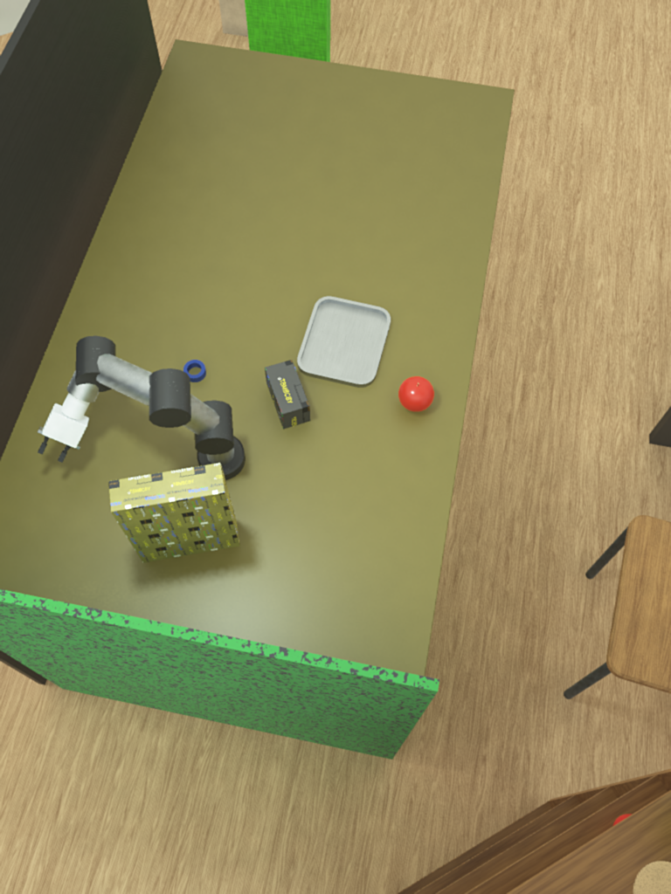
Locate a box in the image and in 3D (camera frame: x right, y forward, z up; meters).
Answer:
(176,512), at (-0.284, 1.499, -0.116)

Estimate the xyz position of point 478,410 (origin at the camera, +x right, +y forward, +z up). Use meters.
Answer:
(0.488, 2.879, 0.124)

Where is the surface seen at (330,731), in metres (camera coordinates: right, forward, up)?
(-0.012, 2.106, -0.712)

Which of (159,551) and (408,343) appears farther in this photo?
(408,343)

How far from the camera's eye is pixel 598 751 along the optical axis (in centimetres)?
240.0

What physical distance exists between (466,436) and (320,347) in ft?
3.435

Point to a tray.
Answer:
[344, 341]

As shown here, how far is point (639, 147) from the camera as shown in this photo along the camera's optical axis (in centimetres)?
341.4

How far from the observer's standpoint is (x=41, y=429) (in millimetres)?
1672

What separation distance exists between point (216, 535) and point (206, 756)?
1036mm

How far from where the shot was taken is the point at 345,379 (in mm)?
1871

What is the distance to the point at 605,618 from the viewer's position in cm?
256.7

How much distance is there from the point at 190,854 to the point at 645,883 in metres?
1.431

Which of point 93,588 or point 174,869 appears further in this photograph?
point 174,869

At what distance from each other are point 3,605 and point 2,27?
222.5 cm

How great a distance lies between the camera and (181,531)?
62.39 inches

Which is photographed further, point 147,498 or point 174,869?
point 174,869

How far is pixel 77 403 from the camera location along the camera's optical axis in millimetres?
1642

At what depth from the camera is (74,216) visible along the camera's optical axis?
6.847 feet
